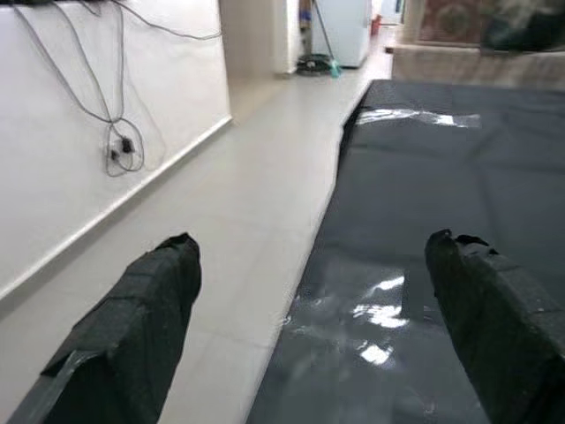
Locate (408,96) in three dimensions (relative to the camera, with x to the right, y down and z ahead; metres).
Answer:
(0.212, -0.197, 0.623)

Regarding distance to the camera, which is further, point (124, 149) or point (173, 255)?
point (124, 149)

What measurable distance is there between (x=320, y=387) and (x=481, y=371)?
13.5cm

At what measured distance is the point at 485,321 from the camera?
0.246ft

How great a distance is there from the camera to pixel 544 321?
63mm

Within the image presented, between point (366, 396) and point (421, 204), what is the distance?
0.678 feet

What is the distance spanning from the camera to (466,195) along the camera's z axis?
0.358m

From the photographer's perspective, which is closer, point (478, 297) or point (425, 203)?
point (478, 297)

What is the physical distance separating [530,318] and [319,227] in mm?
273

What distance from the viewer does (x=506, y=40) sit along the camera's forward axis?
3.119 ft

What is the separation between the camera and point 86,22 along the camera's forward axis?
1229 millimetres

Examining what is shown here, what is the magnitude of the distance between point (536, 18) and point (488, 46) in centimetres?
11.3

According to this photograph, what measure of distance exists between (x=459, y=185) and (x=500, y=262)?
0.324 m

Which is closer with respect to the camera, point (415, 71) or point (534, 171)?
point (534, 171)

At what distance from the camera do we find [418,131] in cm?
49.2

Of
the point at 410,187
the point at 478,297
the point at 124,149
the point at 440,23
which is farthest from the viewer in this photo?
the point at 124,149

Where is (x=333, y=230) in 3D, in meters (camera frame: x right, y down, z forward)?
(0.042, 0.018, 0.316)

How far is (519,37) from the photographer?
0.941 metres

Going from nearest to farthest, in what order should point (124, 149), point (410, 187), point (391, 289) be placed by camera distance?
point (391, 289), point (410, 187), point (124, 149)

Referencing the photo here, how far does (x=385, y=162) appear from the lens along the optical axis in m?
0.420

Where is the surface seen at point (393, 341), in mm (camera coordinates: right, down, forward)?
(66, 80, 221)

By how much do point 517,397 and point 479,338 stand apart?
0.013 metres

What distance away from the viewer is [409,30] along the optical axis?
3.511ft
